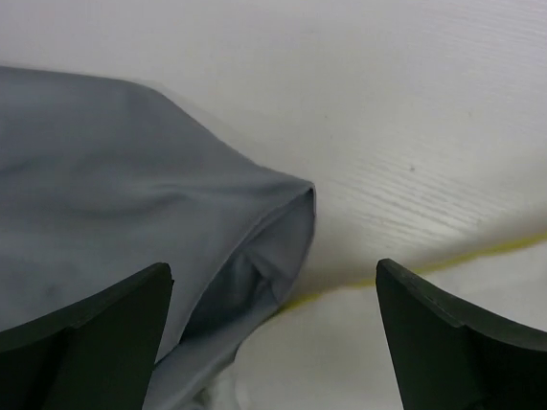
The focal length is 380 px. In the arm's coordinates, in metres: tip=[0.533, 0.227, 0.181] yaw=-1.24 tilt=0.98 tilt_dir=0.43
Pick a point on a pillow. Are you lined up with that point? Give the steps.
Pillow: at (362, 371)
Spot straight below the gripper: (308, 262)
Offset right in the image ≈ 0.039 m
Offset up in the image ≈ -0.081 m
Image right, in the arm's axes = (cos(yaw), sin(yaw)) = (cos(-1.24), sin(-1.24)) = (0.325, -0.946)
Image up, in the arm's axes = (-sin(yaw), cos(yaw)) = (0.946, 0.325)
Move = offset right × image right + offset up × image up = 0.039 × (0.325, -0.946) + (-0.081) × (0.946, 0.325) = (-0.064, -0.063) m
New position = tip + move = (0.533, 0.227) + (-0.064, -0.063) = (0.469, 0.164) m
Length of the move = √((-0.064)² + (-0.063)²) = 0.090 m
Lined up (within 0.02 m)? 0.090 ≥ 0.02, so no
